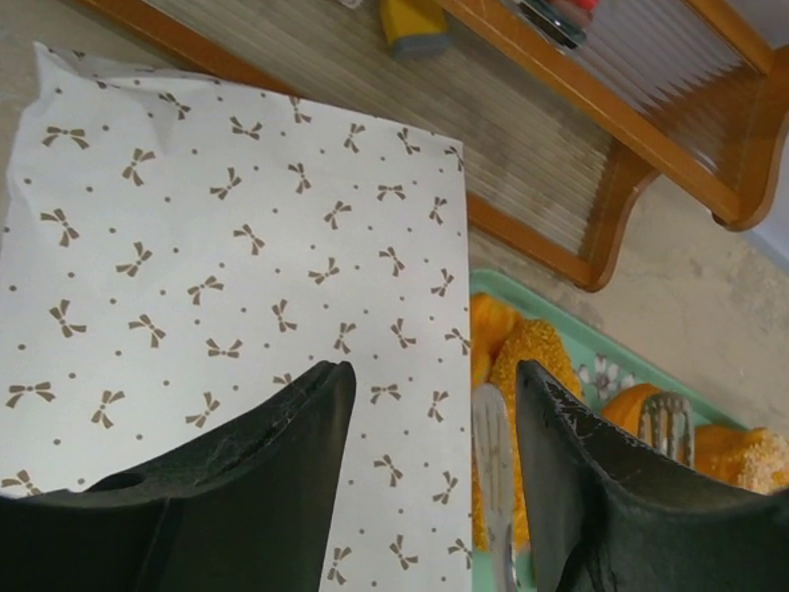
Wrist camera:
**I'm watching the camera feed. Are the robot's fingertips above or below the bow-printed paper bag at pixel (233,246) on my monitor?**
Below

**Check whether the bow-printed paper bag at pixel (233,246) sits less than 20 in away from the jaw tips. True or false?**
True

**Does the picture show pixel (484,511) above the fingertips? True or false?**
False

